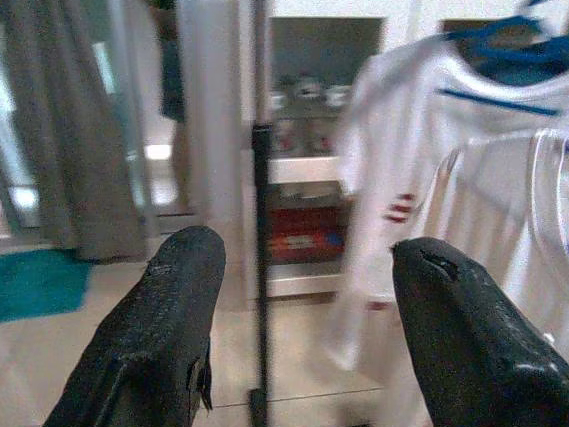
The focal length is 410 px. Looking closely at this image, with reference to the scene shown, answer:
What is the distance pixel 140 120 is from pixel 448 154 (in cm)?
96.0

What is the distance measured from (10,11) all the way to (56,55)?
13.2 cm

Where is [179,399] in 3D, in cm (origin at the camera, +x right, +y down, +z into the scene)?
(-1.8, 3.2, 6.9)

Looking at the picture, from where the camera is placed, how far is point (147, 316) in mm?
64

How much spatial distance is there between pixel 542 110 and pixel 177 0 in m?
1.009

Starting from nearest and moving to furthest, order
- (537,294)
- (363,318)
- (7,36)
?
(537,294)
(363,318)
(7,36)

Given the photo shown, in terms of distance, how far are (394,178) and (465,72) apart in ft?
0.506

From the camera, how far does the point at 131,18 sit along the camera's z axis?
111.7 centimetres

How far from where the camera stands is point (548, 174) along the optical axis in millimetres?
447

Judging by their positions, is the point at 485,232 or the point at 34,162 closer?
the point at 485,232

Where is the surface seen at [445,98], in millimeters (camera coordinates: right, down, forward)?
(194, -138, 493)

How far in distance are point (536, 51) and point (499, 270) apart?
25.7 cm

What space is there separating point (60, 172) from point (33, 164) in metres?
0.072

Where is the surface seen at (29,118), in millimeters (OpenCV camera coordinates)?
(-656, -244, 1026)

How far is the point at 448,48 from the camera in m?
0.478

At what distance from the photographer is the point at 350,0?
829 millimetres

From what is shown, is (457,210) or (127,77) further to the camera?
(127,77)

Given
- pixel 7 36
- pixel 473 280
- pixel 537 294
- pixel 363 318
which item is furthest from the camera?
pixel 7 36

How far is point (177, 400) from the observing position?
68 millimetres

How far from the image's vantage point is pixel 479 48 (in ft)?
1.501

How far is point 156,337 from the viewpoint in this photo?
6.1 cm

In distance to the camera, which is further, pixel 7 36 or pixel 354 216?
pixel 7 36

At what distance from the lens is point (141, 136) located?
1.227 meters
